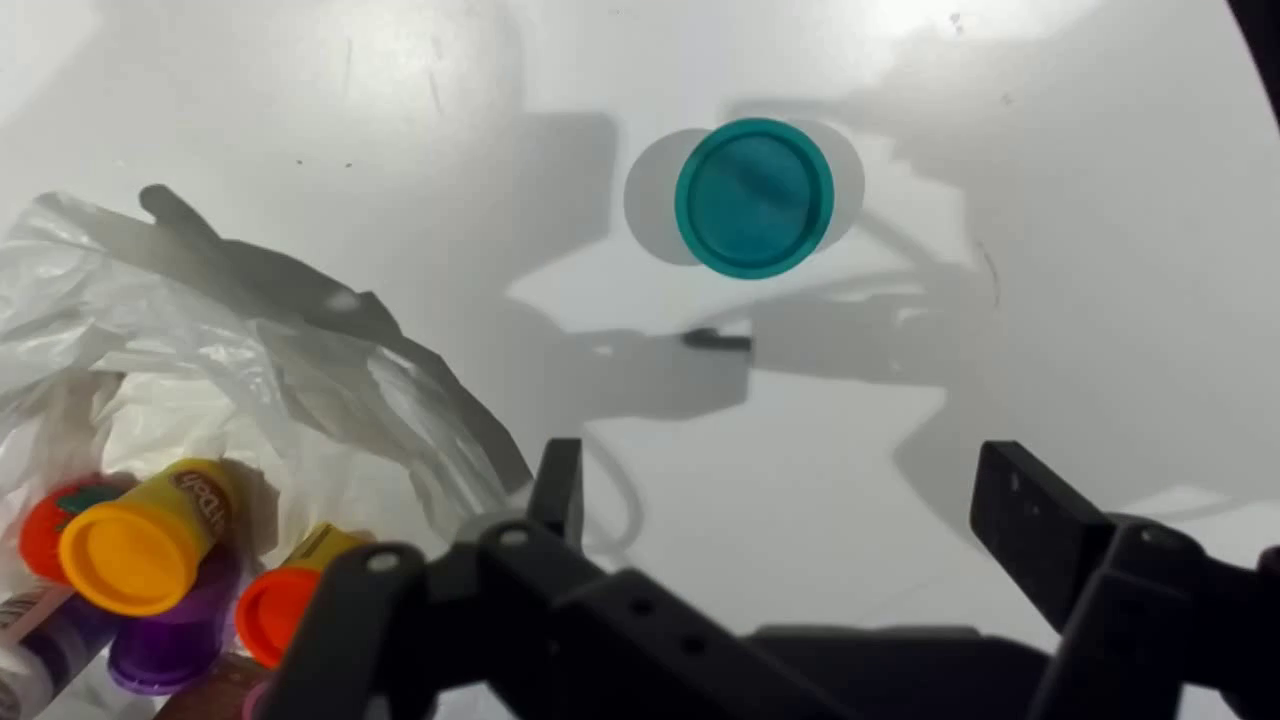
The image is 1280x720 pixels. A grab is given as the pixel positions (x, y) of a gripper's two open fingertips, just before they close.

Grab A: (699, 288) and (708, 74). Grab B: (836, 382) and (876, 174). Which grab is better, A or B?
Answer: A

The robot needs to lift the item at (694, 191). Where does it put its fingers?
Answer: [[663, 248], [833, 125]]

